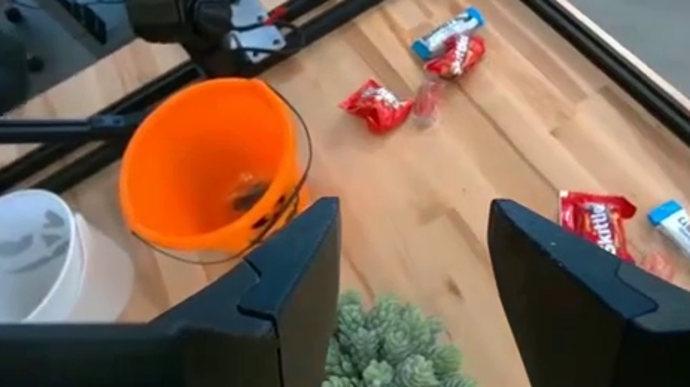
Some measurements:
(1) Tell me whether the orange bucket at (213, 140) is left or right of the red candy packet at (465, 48) in the image.
Solution: left
(2) Does the orange bucket at (213, 140) need to move down or up in the image so that it reaches the red candy packet at (465, 48)?
Solution: up
(3) With an aperture of 20 inches, is the gripper wide enough for the orange bucket at (213, 140)? Reply YES or NO.
Solution: YES
